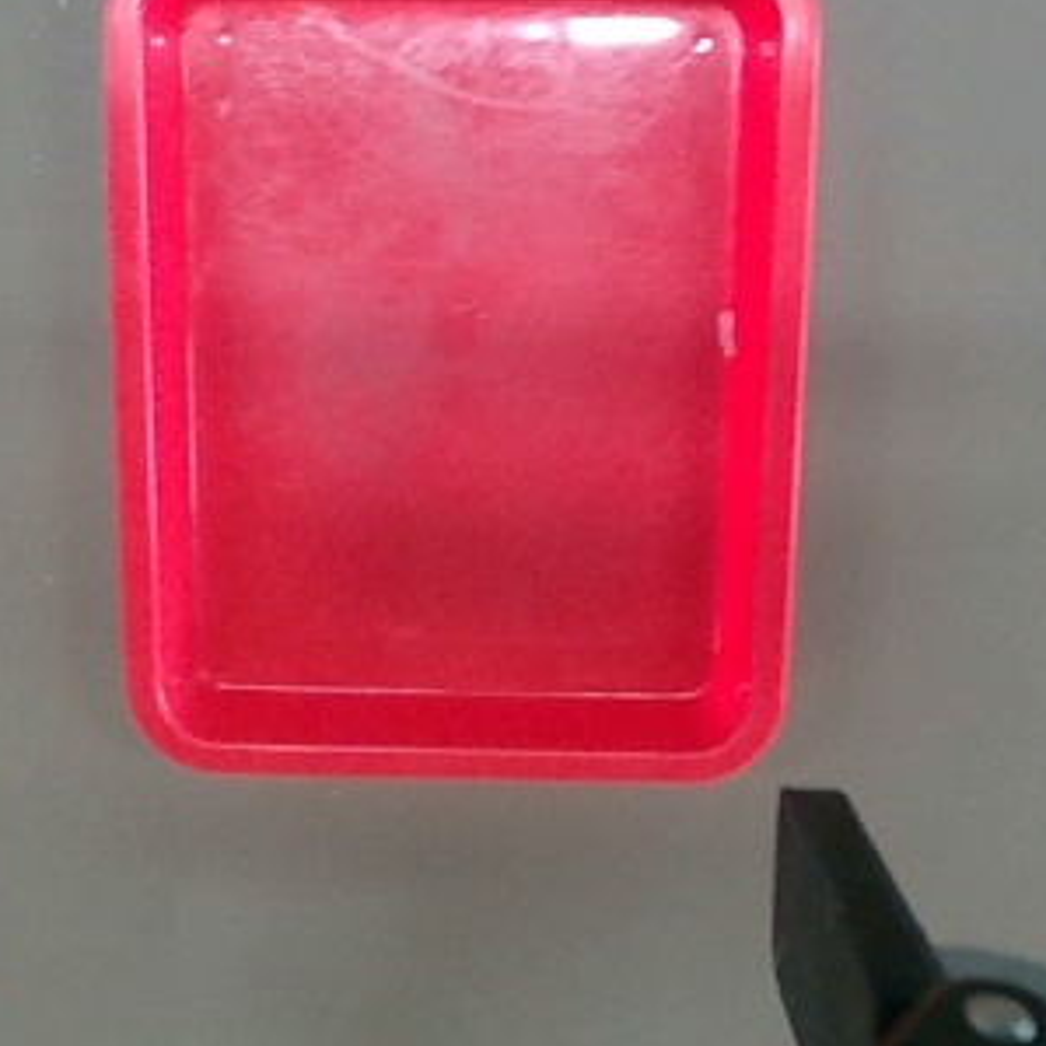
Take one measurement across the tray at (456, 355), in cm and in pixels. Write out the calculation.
Actual span: about 26.7 cm
Edge pixels: (113, 350), (805, 358)
Span in pixels = sqrt((805 - 113)^2 + (358 - 350)^2) = 692 px
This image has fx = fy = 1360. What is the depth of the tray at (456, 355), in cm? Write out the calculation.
Depth = focal length * actual span / span in pixels = 1360 * 26.7 / 692 = 52.5 cm
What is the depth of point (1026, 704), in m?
0.565
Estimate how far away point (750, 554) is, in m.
0.539
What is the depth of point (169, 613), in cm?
54.9
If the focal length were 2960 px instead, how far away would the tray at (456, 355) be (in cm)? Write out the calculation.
Depth = focal length * actual span / span in pixels = 2960 * 26.7 / 692 = 114.2 cm
